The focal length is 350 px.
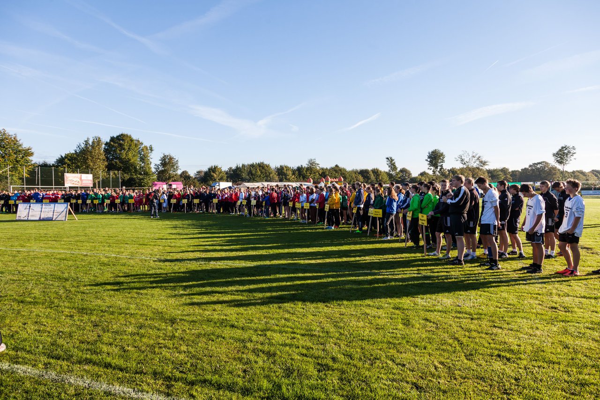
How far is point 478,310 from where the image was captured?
17.7 ft

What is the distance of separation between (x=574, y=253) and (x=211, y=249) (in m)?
9.30

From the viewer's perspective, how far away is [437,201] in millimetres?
10516

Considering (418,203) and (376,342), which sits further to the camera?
(418,203)

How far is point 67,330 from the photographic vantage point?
4539 mm

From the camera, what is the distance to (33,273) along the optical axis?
7363 millimetres

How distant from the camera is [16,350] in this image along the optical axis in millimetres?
3994

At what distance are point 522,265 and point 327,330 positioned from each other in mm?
6583

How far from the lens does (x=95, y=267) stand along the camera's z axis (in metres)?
8.03

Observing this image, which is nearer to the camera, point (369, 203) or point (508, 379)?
point (508, 379)

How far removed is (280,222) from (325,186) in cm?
328

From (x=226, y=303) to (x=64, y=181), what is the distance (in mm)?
39731

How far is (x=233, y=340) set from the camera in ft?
14.0

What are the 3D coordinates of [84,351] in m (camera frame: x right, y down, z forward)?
(-2.47, 1.74, 3.96)

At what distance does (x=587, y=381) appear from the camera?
3.46m

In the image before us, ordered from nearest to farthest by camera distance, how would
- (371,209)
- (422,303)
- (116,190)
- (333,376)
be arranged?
(333,376), (422,303), (371,209), (116,190)

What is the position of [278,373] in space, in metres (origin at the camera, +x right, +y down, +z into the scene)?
(-0.22, 1.78, 3.55)

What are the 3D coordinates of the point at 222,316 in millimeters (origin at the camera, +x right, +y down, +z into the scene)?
(-1130, 1704, 5039)

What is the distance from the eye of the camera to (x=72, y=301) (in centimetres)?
565

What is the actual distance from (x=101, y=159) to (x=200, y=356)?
2648 inches

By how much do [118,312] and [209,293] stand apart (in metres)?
1.46

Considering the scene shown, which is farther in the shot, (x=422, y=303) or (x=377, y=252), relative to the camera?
(x=377, y=252)

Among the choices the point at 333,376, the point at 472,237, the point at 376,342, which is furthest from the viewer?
the point at 472,237
